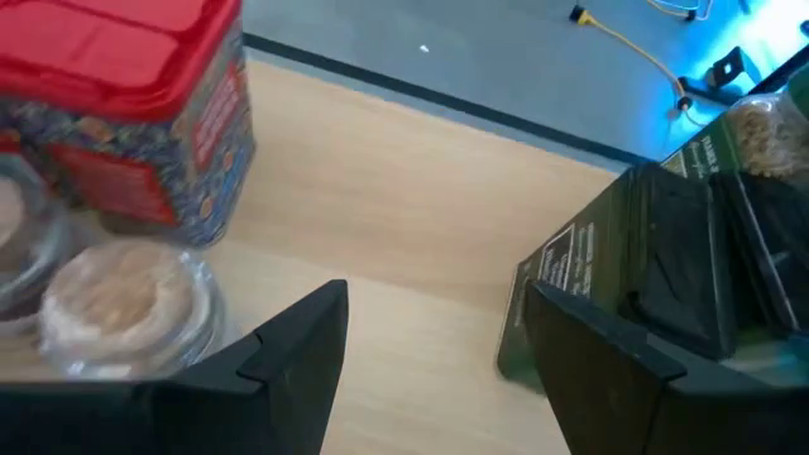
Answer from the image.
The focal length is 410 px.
From the end effector fingertips to the lid at (108, 58) it is 10.3 cm.
The lateral and vertical move bringing the gripper in line with the red-lidded jar at (124, 101) is 7.9 cm to the left and 4.9 cm up.
